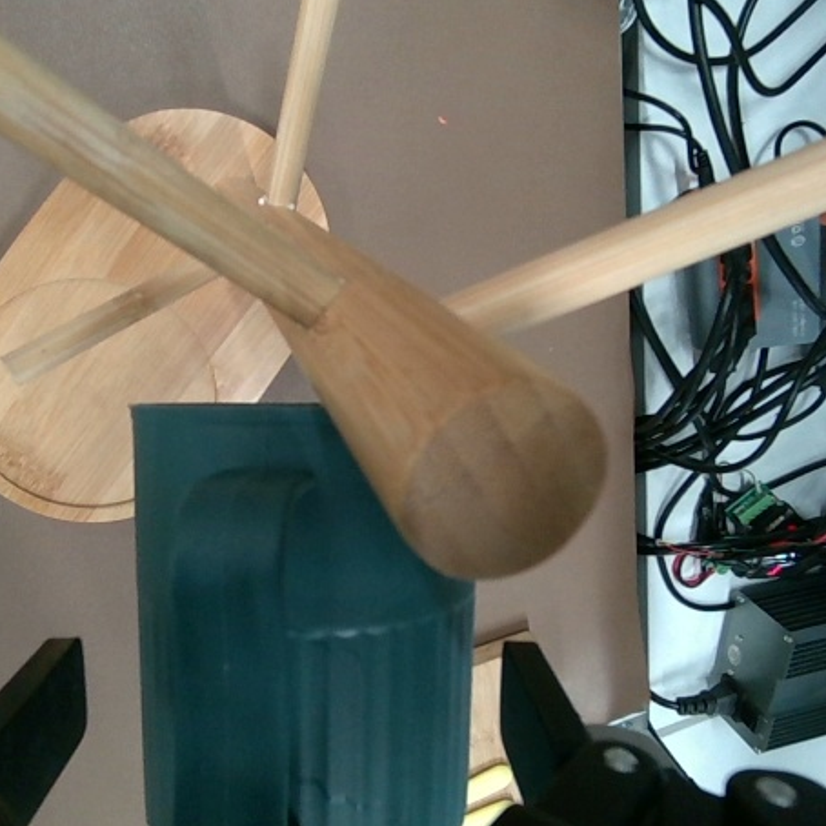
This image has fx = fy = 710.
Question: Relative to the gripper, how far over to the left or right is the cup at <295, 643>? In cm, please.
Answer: 0.4 centimetres right.

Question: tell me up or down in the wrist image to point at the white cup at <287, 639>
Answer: Not in frame.

